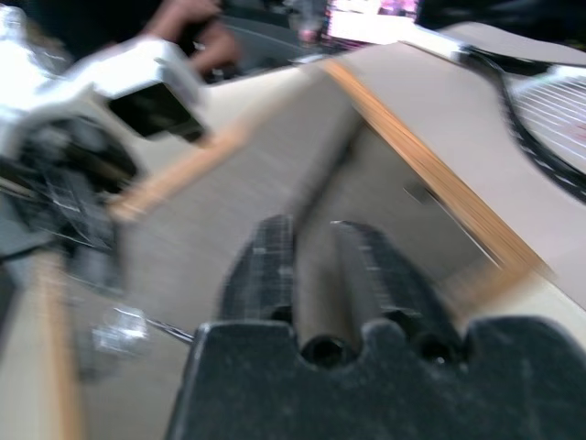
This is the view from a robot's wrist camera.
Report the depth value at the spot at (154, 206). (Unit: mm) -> Somewhere near 211 millimeters.
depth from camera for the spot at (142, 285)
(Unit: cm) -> Around 18.0 centimeters.
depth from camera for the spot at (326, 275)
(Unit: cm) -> Its depth is about 15.5 centimeters.
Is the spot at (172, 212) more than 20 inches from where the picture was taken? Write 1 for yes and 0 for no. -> 0
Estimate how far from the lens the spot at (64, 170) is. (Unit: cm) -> Roughly 17.8 centimeters.
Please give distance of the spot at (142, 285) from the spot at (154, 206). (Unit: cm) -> Estimated: 5.1 centimeters.
